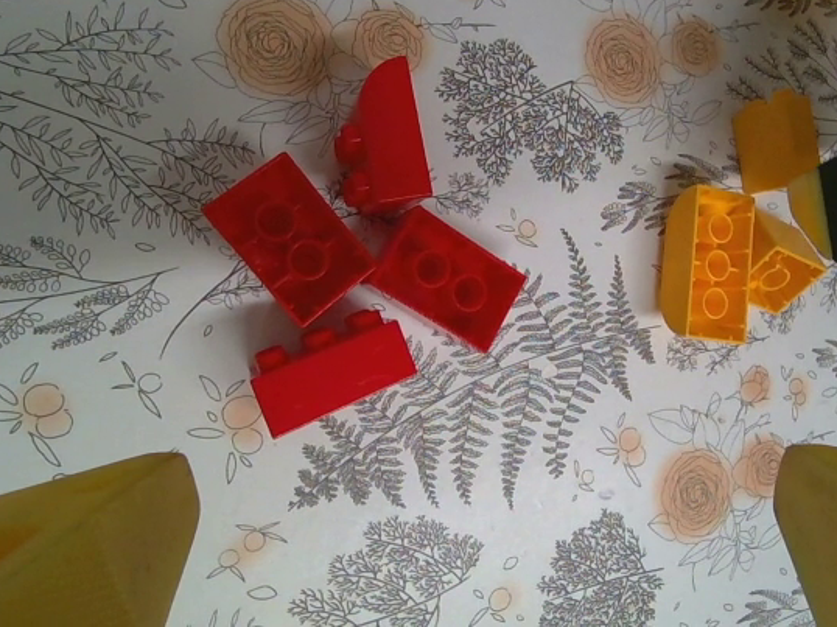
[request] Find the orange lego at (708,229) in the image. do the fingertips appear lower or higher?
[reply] lower
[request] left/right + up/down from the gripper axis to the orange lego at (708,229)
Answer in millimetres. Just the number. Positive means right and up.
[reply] (96, -30)
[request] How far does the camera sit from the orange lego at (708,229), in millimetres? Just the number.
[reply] 254
